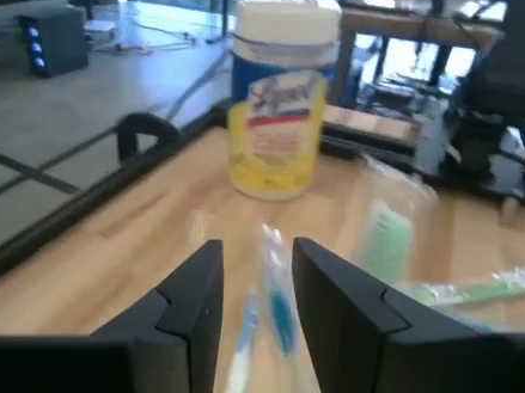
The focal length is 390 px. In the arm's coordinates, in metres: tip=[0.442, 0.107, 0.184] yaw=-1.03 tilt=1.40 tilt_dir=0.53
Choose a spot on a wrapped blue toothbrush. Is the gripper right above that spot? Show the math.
Wrapped blue toothbrush: pixel (266, 298)
Spot straight below the gripper: below the image
Gap right in the image ≈ 0.031 m
Gap up in the image ≈ 0.157 m
Image right, in the arm's axes = (cos(yaw), sin(yaw)) = (cos(-1.03), sin(-1.03)) = (0.515, -0.857)
Image up, in the arm's axes = (-sin(yaw), cos(yaw)) = (0.857, 0.515)
Move = gap right * image right + gap up * image up = 0.031 * (0.515, -0.857) + 0.157 * (0.857, 0.515) = (0.151, 0.054) m
Target = tip + move = (0.442, 0.107) + (0.151, 0.054) = (0.593, 0.161) m
Distance to move = sqrt(0.151^2 + 0.054^2) = 0.160 m
Lined up (within 0.02 m)? 0.160 >= 0.02, so no
